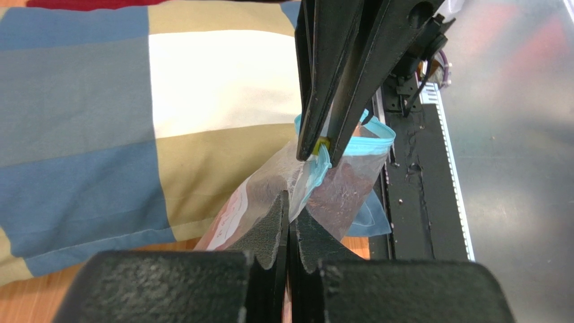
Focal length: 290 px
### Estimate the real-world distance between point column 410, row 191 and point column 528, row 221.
The segment joining point column 410, row 191 and point column 528, row 221 has a length of 20.8 centimeters.

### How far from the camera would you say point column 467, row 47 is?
Looking through the camera, point column 467, row 47 is about 61.9 centimeters away.

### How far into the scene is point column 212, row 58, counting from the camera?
The distance between the lens and point column 212, row 58 is 35.1 centimeters.

